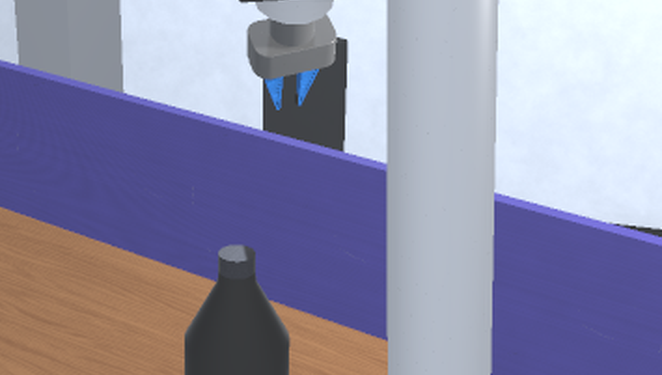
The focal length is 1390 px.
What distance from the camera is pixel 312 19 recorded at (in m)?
1.400

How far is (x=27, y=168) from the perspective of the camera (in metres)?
2.083

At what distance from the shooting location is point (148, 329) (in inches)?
63.87

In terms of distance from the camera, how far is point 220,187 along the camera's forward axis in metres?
1.881

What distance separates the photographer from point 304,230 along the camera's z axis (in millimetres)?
1827

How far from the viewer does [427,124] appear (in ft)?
3.376
